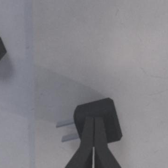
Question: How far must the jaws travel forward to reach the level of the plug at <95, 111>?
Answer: 0.005 meters

